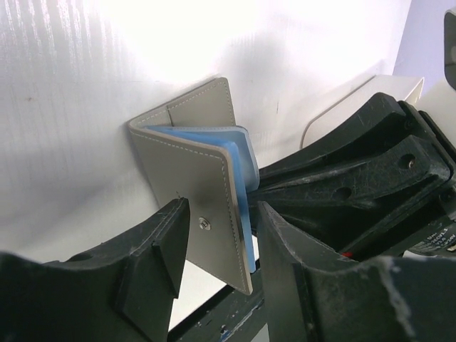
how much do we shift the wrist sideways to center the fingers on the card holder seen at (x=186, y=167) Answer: Looks like 0.018 m to the left.
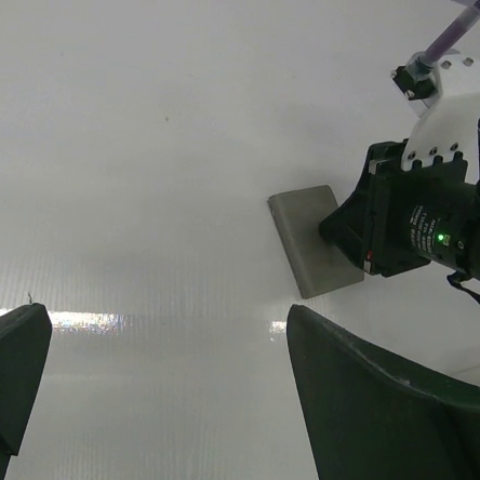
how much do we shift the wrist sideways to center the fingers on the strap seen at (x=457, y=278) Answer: Looks like 0.188 m to the right.
